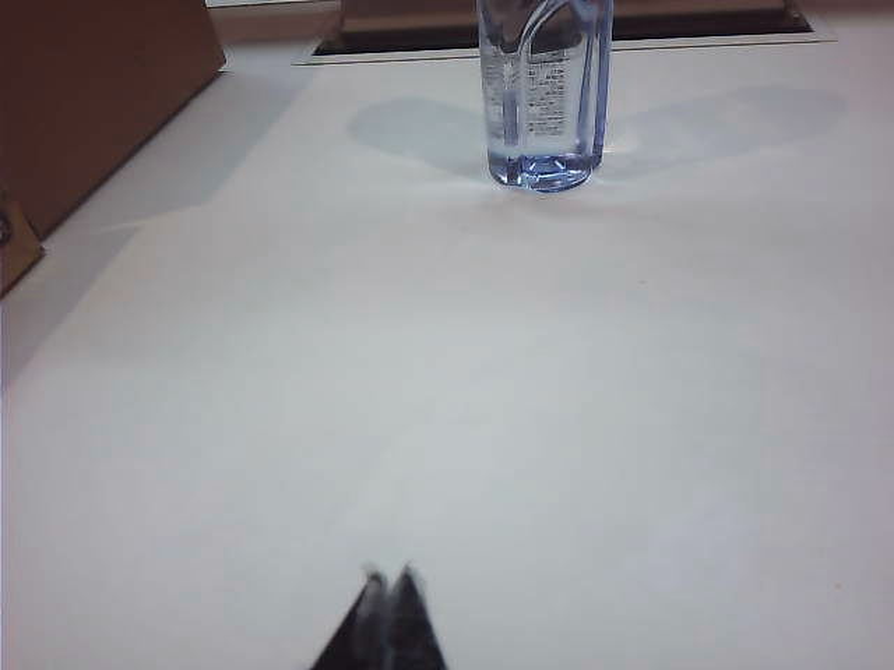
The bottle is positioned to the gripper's right.
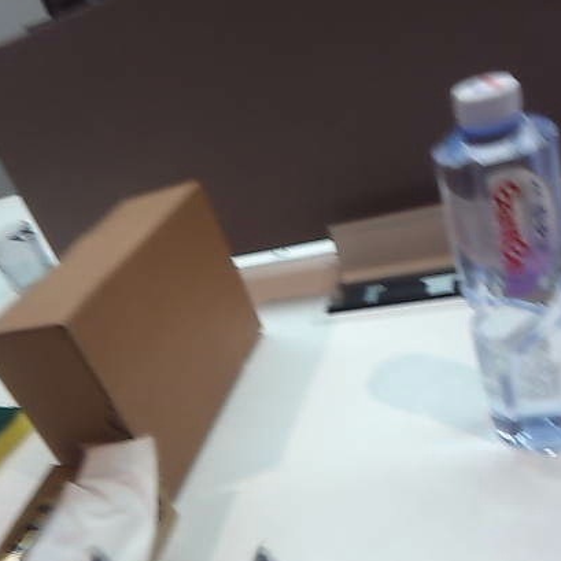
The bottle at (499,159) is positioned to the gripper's right.
